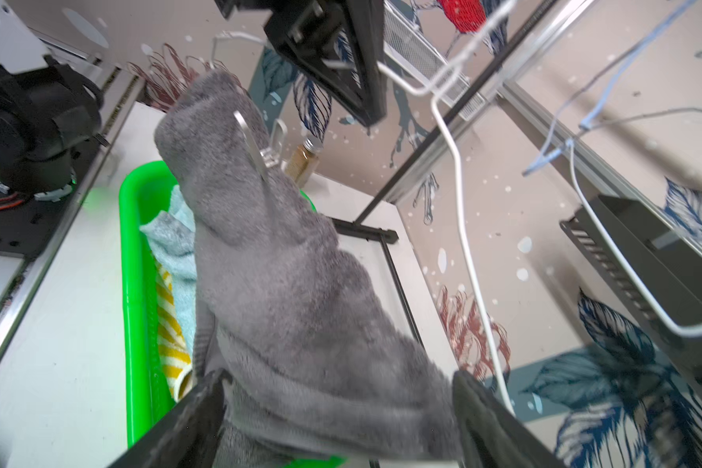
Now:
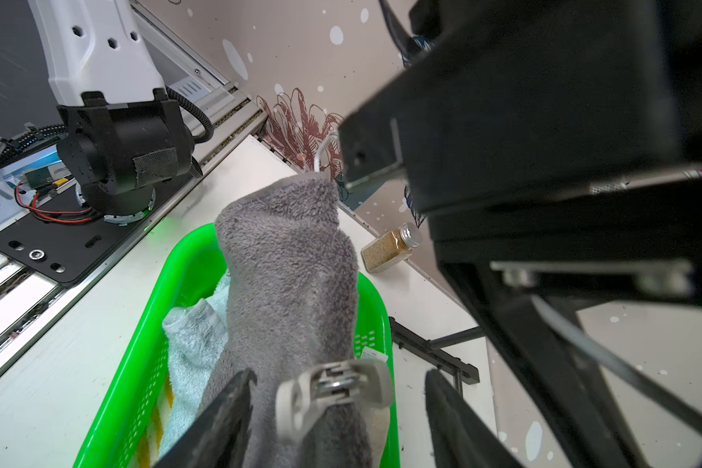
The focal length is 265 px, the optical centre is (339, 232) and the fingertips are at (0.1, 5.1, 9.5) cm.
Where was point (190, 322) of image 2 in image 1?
[161, 222]
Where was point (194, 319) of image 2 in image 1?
[164, 221]
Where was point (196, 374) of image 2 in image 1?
[181, 259]
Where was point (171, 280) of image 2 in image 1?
[130, 210]
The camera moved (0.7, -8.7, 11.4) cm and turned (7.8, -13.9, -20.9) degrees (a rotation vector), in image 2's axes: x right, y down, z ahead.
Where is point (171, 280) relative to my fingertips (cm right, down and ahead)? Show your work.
Match in image 1: (130, 210)
Lens distortion: small
With the camera's turn undone = (130, 210) rotated by (-7.8, 13.9, 20.9) degrees = (232, 194)
Disparity in y = 194 − 280 = -86 px
Pixels from centre = 194 − 232 = -38 px
Depth = (focal length × move down − pixels from centre × move ahead) / disparity = (265 × (-8.7) − (-38) × 11.4) / (-86) = (-2305.5 − (-433.2)) / (-86) = -1872.3 / (-86) = 21.8 cm
Right of the camera ≈ -13.8 cm
Down from the camera ≈ 3.8 cm
From the fingertips = (right, down, depth) − fingertips = (-13.8, 3.8, 21.8) − (0.1, 5.1, 9.5) = (-13.9, -1.3, 12.3) cm
Between the fingers? no
